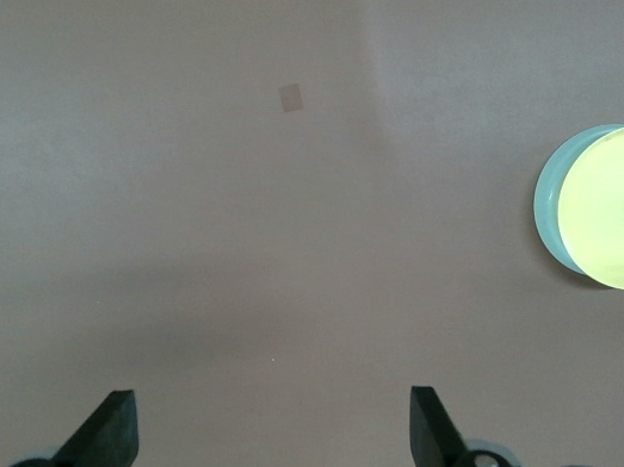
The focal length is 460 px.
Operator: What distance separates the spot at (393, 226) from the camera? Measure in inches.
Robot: 21.7
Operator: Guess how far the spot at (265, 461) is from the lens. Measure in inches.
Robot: 23.4
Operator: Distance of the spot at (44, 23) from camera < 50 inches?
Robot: Yes.
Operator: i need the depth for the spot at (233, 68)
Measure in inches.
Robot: 20.9
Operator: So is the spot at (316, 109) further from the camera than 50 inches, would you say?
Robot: No.
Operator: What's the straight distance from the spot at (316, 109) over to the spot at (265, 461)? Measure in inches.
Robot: 17.5
